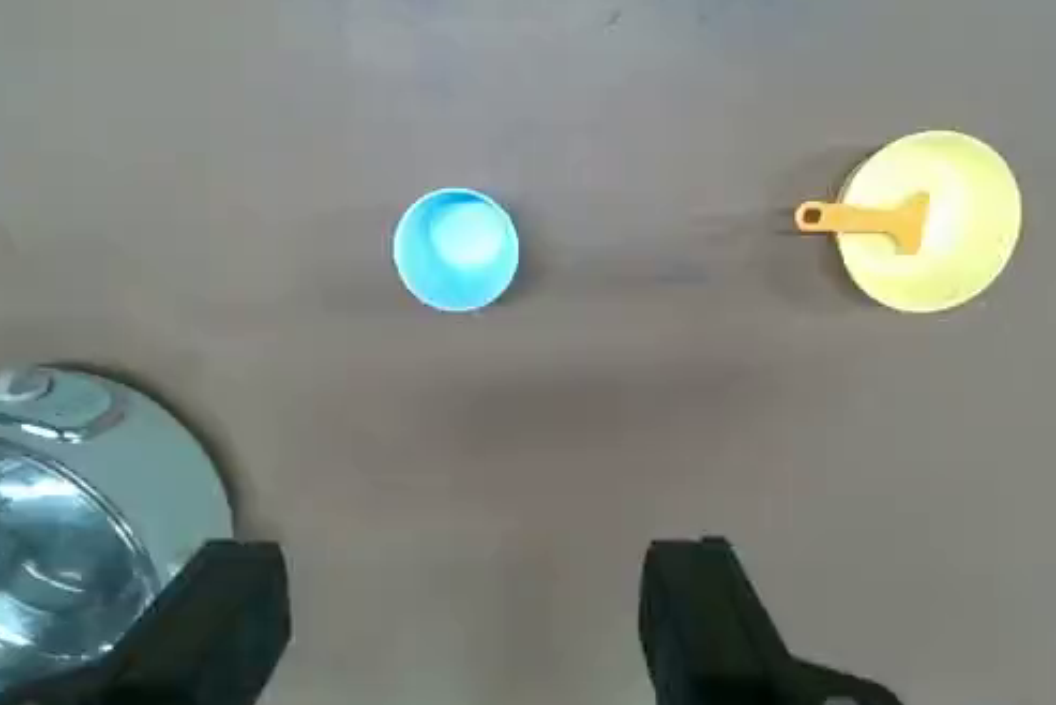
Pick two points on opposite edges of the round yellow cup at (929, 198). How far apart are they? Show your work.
Real span: about 11.9 cm
Edge pixels: (929, 131), (929, 311)
Apparent span = 311 - 131 = 180 px
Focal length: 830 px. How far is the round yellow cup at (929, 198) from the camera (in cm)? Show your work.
Distance = focal length * real span / apparent span = 830 * 11.9 / 180 = 54.9 cm
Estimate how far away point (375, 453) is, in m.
0.627
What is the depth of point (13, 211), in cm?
59.0
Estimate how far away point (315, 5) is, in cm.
55.6
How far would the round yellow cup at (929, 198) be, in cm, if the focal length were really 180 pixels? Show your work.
Distance = focal length * real span / apparent span = 180 * 11.9 / 180 = 11.9 cm
